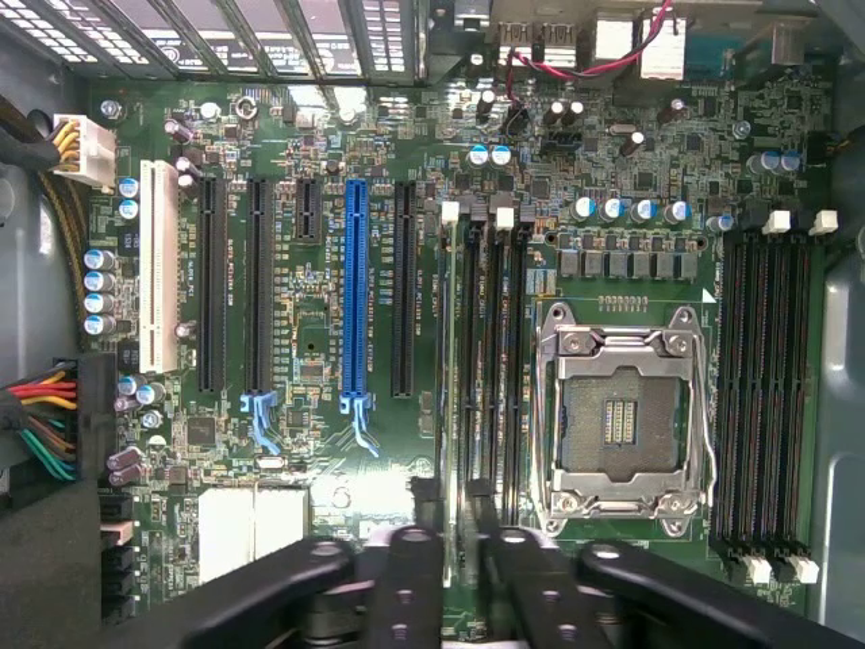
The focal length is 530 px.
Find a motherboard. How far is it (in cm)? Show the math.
Location: (376, 287)
Edges: (119, 364), (818, 345)
Span in pixels = √((818 - 119)² + (364 - 345)²) = 699 px
Actual span ≈ 30.6 cm
Depth = focal length × actual span / span in pixels = 530 × 30.6 / 699 = 23.2 cm
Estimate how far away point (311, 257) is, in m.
0.229
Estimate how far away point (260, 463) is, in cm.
23.1
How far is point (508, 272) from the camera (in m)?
0.230
